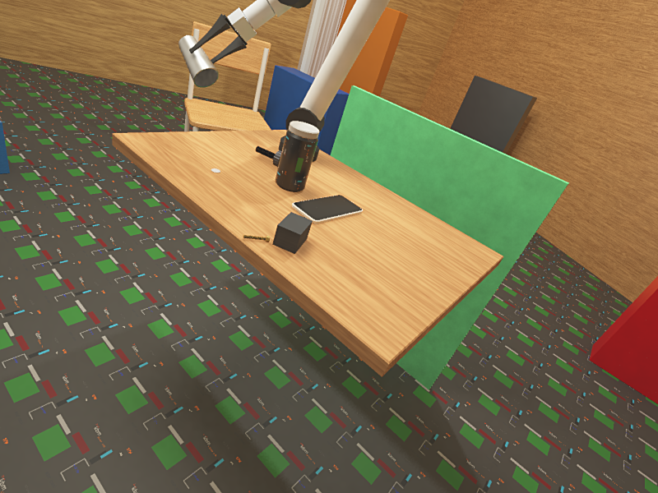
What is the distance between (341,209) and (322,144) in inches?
69.19

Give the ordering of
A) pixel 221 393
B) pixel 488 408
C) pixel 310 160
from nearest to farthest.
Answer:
pixel 310 160 < pixel 221 393 < pixel 488 408

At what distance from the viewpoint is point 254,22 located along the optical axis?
0.949 metres

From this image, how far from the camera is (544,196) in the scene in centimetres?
107.4

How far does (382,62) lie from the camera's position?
8.032 feet

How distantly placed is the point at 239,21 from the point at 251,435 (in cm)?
113.6

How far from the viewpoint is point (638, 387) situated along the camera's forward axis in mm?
1869

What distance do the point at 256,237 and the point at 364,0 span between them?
1.952 ft

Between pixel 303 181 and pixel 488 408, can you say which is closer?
pixel 303 181

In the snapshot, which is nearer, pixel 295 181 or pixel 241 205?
pixel 241 205

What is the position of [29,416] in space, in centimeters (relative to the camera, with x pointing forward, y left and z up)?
(100.2, 79.1, -44.8)

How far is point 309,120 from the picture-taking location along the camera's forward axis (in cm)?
96.4

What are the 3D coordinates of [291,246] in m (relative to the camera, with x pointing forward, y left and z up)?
(0.639, 0.063, -0.001)

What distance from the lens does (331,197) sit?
86.4 centimetres

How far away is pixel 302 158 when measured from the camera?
0.801 metres

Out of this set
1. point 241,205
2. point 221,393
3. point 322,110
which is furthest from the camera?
point 221,393

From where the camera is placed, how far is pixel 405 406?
1388 millimetres

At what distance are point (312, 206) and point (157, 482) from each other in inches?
31.79

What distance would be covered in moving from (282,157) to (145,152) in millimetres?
285

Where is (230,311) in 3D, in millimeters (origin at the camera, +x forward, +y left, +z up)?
(1528, 396, -260)

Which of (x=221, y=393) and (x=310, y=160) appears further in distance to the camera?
(x=221, y=393)

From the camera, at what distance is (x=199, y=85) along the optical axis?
100.4cm

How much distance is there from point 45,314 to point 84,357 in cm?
23.8
